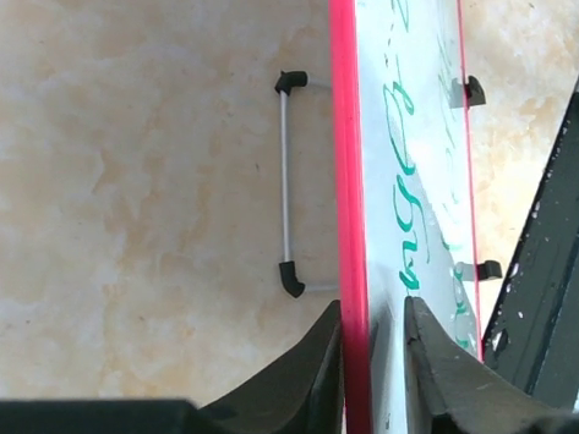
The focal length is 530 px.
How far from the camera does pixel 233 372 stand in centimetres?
34.3

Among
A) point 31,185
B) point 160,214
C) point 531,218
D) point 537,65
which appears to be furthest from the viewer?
point 537,65

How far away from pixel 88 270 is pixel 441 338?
0.850ft

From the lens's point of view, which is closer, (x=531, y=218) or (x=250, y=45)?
(x=250, y=45)

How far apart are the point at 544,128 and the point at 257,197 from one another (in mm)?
297

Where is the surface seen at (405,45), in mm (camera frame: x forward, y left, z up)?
(205, -46, 67)

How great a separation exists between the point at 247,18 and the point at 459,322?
25.3 centimetres

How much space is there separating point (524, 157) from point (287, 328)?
0.902ft

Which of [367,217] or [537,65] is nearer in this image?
[367,217]

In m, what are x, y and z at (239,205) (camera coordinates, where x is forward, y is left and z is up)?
(0.361, 0.032, 0.007)

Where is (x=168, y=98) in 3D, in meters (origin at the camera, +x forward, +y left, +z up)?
(0.355, 0.075, 0.075)

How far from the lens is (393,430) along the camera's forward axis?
13.7 cm

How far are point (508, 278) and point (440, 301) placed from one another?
0.24 meters

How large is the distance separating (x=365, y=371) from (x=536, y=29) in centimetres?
48.8

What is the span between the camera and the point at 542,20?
501mm

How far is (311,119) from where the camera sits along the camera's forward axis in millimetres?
391

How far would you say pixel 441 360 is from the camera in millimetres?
96

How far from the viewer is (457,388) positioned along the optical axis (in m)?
0.08

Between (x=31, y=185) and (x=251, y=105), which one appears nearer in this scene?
(x=31, y=185)

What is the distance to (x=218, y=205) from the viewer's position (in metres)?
0.36

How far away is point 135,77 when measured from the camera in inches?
13.77

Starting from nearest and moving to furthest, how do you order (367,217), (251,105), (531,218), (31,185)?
(367,217) → (31,185) → (251,105) → (531,218)

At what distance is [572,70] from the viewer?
1.665ft
